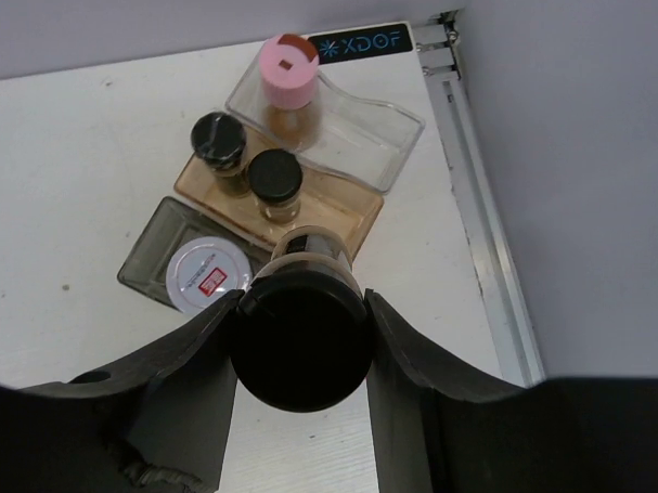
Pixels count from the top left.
I'd like to know which is nearer the camera: the point at column 138, row 104 or the point at column 219, row 415.

the point at column 219, row 415

Could you estimate how far the dark bottle near column 300, row 338 is from the camera? A rough figure will do. Spell it out.

twelve centimetres

quick q: the point at column 306, row 145 farther from cam than the point at column 616, row 171?

yes

The dark bottle near column 300, row 338 and the point at column 138, row 104: distance? A rough figure will do. Spell it out.

thirty-nine centimetres

Where along the depth axis is the point at column 240, row 4, counting from the camera? A rough figure will do. Spell it out.

forty centimetres

